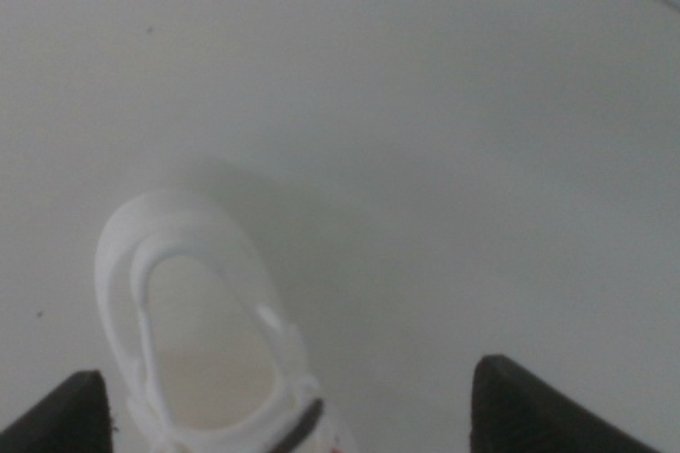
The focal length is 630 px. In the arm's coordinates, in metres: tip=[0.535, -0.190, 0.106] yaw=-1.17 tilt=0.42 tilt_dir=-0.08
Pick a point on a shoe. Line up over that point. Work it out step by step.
Shoe: pixel (211, 362)
Going straight down, the gripper lands at: (248, 343)
Offset right in the image ≈ -0.011 m
Offset up in the image ≈ -0.005 m
Image right, in the arm's axes = (cos(yaw), sin(yaw)) = (cos(-1.17), sin(-1.17)) = (0.390, -0.921)
Image up, in the arm's axes = (-sin(yaw), cos(yaw)) = (0.921, 0.390)
Move = offset right · image right + offset up · image up = -0.011 · (0.390, -0.921) + (-0.005) · (0.921, 0.390) = (-0.009, 0.008) m
Target = tip + move = (0.535, -0.190) + (-0.009, 0.008) = (0.526, -0.182) m
Length of the move = √((-0.009)² + 0.008²) = 0.012 m
Lined up before the move (within 0.02 m)? 0.012 < 0.02, so yes
